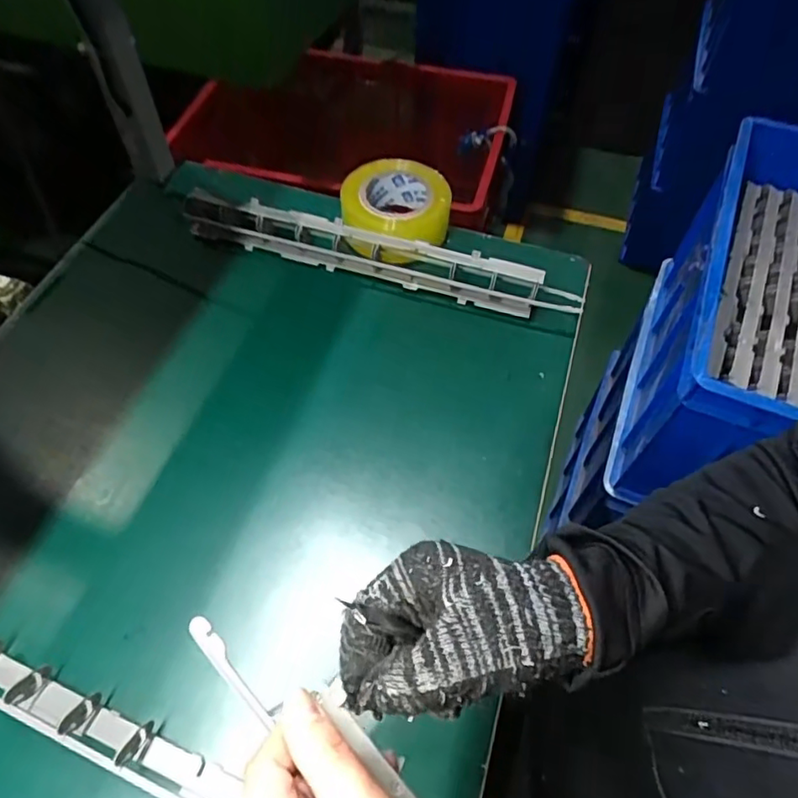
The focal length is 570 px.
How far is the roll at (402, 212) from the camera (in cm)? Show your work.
Endpoints: (341, 210), (451, 210)
Actual size ≈ 13.4 cm
Size in the image = 451 − 341 = 110 px
Distance = focal length × actual size ÷ size in the image = 570 × 13.4 ÷ 110 = 69.4 cm
